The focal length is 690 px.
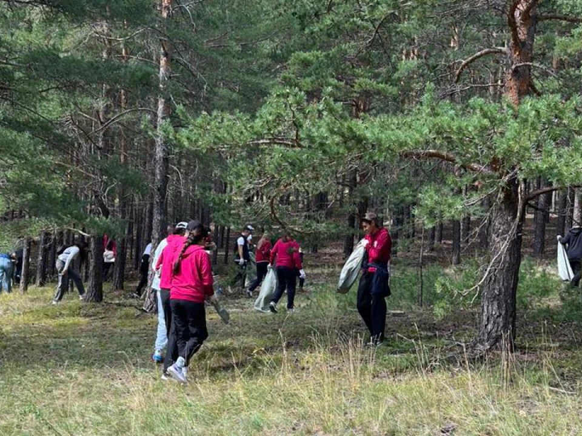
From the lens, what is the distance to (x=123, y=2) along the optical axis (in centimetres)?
988

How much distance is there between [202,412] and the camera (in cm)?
556

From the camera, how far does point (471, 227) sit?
1642 inches

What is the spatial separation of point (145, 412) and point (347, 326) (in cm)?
502

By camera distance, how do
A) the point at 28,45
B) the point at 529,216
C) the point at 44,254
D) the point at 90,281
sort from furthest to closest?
the point at 529,216 > the point at 44,254 > the point at 90,281 > the point at 28,45

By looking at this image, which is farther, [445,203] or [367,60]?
[367,60]

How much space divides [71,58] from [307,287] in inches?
413

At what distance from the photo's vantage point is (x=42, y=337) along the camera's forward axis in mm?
11211

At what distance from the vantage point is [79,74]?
381 inches

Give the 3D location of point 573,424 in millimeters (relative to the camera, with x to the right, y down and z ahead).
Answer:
(1834, 1341, 4492)

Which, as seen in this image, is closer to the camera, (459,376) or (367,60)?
(459,376)

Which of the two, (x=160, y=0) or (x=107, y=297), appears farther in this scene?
(x=107, y=297)

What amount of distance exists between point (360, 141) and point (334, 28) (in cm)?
260

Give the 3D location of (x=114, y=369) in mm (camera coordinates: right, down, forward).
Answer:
(-2062, 1771, 8094)

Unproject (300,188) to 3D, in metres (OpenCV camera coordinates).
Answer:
(0.10, -0.33, 7.64)

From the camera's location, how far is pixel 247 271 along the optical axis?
17031 millimetres

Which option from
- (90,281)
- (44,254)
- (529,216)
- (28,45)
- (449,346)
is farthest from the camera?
(529,216)

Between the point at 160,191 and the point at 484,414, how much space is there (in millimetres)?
9513

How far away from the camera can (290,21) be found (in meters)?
12.6

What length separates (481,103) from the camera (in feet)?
18.7

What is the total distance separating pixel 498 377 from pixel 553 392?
0.46 metres

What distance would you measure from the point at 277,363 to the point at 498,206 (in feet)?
9.66

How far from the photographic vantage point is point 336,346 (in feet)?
26.0
